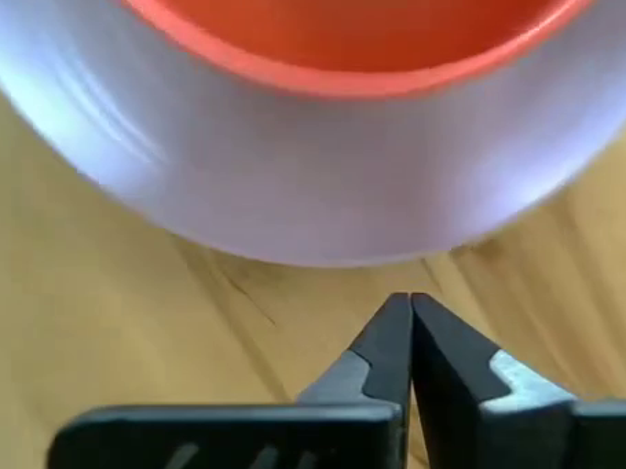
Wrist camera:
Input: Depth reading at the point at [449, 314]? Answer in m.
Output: The estimated depth of the point at [449, 314] from the camera is 0.089 m.
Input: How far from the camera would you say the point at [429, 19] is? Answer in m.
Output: The point at [429, 19] lies at roughly 0.166 m from the camera.
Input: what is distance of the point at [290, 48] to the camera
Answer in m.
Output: The point at [290, 48] is at a depth of 0.173 m.
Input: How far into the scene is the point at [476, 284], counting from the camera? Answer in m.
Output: Relative to the camera, the point at [476, 284] sits at a depth of 0.183 m.
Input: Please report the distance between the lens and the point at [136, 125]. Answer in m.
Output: Along the camera's viewing axis, the point at [136, 125] is 0.182 m out.
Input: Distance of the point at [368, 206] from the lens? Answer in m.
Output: The distance between the lens and the point at [368, 206] is 0.179 m.
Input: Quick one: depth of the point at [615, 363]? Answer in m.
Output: The scene depth at the point at [615, 363] is 0.182 m.
